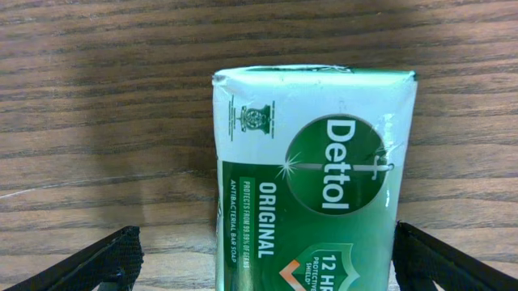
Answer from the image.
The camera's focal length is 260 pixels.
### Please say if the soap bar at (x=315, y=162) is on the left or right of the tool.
right

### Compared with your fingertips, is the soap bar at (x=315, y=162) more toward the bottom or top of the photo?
top

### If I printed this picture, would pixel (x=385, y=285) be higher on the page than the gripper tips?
no

